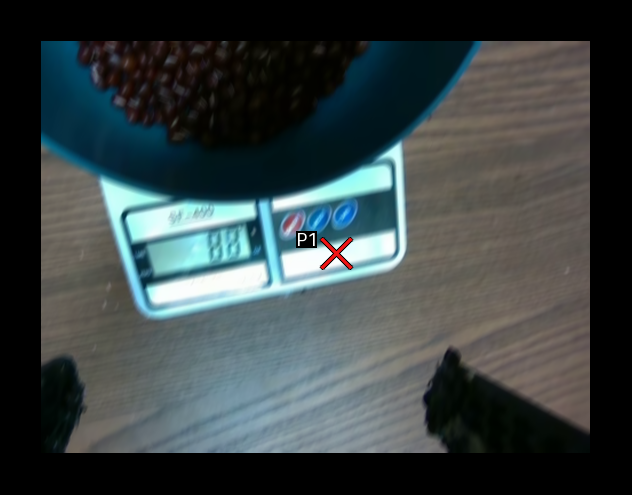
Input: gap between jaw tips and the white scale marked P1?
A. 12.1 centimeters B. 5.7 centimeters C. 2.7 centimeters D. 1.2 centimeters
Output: A
